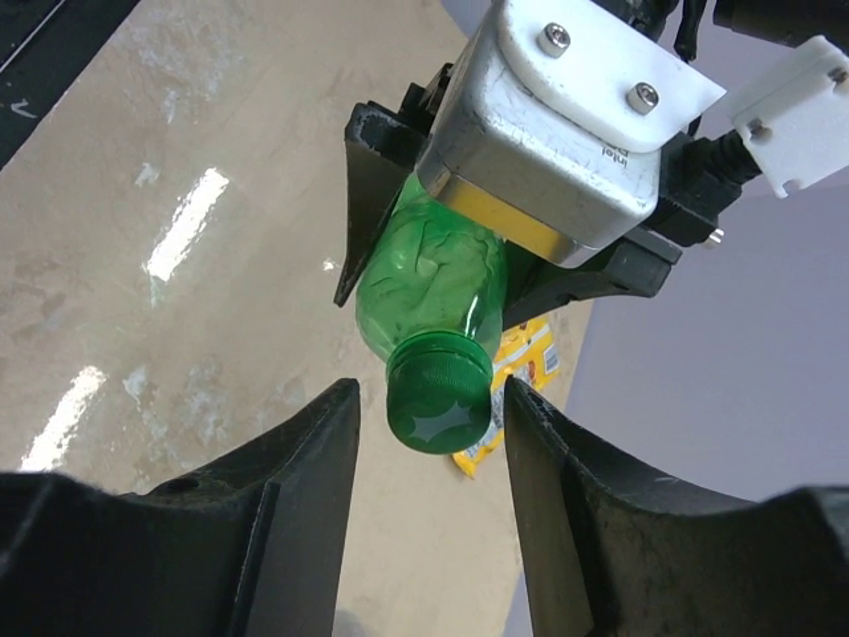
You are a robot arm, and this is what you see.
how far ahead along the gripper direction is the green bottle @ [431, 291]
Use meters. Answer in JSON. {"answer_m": 0.042}
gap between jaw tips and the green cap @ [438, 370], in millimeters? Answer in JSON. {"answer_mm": 9}
